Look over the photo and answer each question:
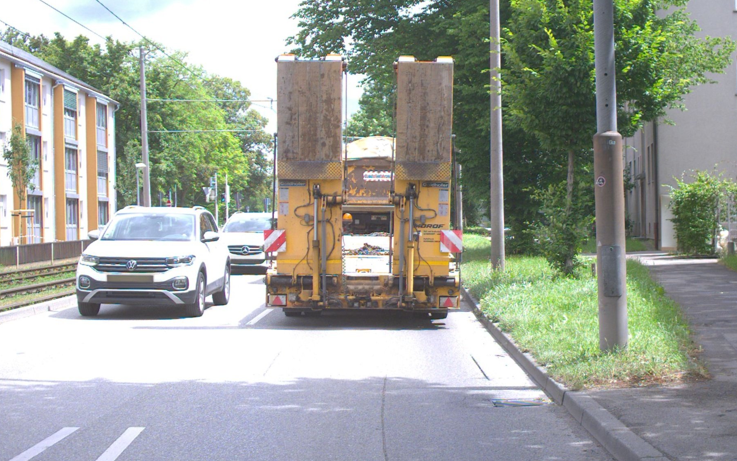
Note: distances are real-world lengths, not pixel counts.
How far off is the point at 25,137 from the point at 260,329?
4507cm

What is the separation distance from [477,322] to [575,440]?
10.3m

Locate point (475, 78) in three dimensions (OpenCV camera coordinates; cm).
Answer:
(305, -429, 3982)

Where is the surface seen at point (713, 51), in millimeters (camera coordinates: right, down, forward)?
(9031, -4661, 36672)

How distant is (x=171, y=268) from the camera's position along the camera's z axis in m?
19.4

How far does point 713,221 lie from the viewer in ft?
125

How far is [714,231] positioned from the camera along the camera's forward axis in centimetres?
3792

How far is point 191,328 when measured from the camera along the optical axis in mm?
17890

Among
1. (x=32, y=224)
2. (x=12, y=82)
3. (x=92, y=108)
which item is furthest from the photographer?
(x=92, y=108)

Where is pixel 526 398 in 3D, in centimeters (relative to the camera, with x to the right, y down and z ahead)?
(131, 139, 1161)

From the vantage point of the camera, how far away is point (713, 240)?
125 ft

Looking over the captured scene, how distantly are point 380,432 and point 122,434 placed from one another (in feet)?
5.80

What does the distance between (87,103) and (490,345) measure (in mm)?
56356

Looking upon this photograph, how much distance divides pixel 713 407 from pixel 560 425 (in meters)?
1.09

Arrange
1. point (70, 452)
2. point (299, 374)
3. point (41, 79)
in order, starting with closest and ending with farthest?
1. point (70, 452)
2. point (299, 374)
3. point (41, 79)

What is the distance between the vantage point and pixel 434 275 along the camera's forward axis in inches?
694

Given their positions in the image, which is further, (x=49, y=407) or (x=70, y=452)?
(x=49, y=407)

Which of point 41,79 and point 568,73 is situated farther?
point 41,79

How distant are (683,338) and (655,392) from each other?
284cm

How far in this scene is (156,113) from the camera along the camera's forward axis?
73.3 metres

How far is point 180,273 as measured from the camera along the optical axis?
1927cm

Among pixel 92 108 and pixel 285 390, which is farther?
pixel 92 108

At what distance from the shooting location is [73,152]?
67452 millimetres
